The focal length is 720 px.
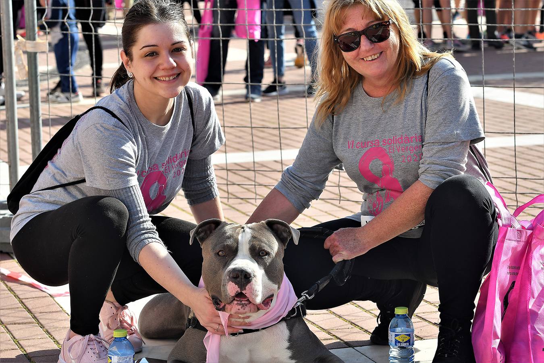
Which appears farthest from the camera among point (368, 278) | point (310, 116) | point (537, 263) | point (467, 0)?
point (467, 0)

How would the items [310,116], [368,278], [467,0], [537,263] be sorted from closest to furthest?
[537,263] → [368,278] → [310,116] → [467,0]

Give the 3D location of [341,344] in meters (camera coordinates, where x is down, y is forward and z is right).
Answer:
(0.78, 3.43, 0.33)

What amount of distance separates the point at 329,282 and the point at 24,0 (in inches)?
114

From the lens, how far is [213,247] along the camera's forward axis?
2.88 meters

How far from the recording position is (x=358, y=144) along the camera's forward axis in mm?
3264

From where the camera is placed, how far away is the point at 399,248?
324cm

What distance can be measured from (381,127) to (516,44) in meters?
11.2

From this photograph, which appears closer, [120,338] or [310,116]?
[120,338]

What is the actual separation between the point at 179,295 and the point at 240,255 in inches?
11.7

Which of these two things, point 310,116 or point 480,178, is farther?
point 310,116

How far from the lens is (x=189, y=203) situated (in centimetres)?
370

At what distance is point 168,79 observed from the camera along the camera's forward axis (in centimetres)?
315

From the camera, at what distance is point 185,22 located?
3.33 m

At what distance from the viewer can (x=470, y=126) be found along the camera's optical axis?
119 inches

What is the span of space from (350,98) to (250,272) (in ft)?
3.57

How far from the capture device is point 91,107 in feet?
10.5

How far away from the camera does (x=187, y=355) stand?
9.67ft

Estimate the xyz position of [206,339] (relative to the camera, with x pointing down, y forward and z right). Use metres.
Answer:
(0.63, 2.88, -0.26)

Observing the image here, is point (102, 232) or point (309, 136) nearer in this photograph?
point (102, 232)

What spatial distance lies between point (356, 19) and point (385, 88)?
34 centimetres

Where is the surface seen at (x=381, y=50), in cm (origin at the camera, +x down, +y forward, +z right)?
(-57, 314, 48)

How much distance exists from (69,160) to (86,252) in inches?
18.3
